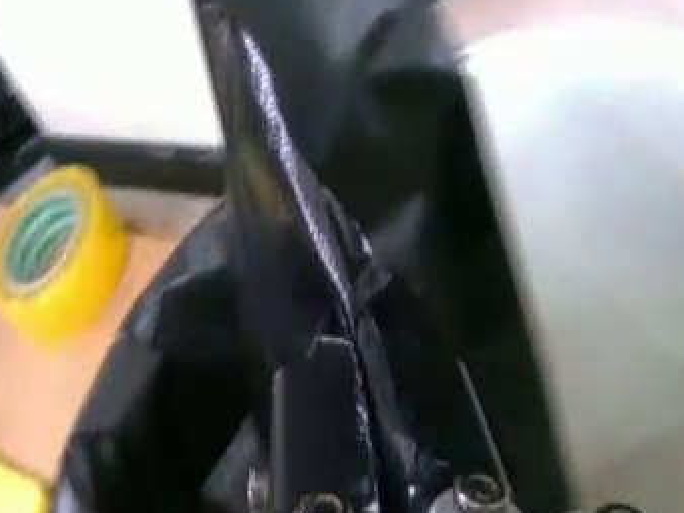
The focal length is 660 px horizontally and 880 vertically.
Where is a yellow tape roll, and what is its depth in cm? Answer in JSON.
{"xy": [61, 240], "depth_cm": 61.5}
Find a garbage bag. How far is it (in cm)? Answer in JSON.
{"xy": [334, 314], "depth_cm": 12.6}
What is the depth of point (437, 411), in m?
0.106
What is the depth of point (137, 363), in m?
0.218
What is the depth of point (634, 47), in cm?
21.2
